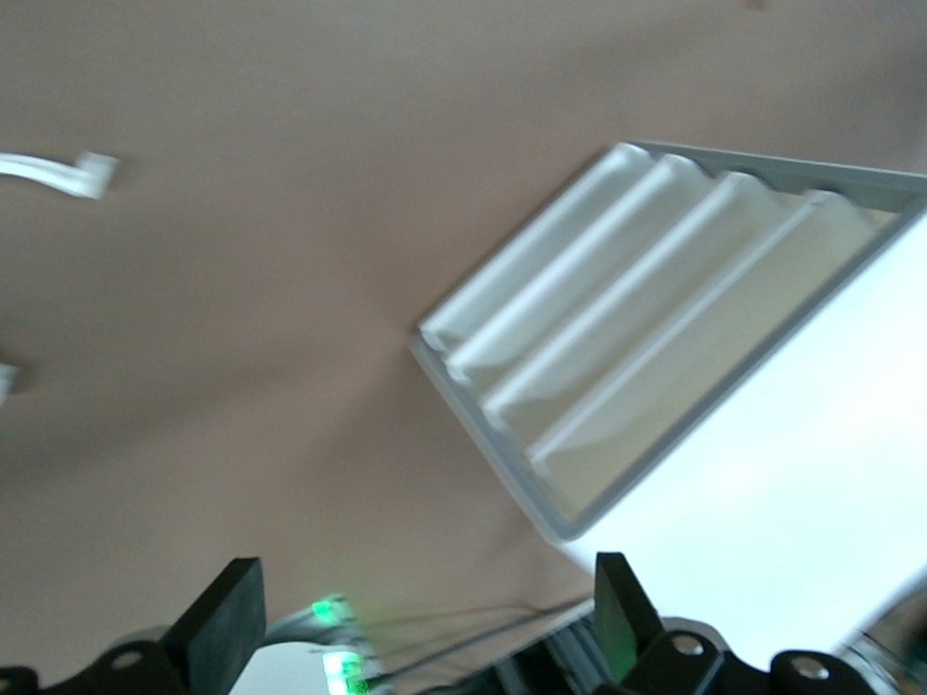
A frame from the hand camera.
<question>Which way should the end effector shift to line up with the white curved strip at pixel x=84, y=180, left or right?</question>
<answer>The white curved strip at pixel x=84, y=180? left.</answer>
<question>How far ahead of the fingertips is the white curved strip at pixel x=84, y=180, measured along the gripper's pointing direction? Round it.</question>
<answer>About 9 in along the axis.</answer>
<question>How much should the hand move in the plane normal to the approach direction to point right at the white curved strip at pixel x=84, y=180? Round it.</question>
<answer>You'd move 10 in to the left and 6 in up.</answer>
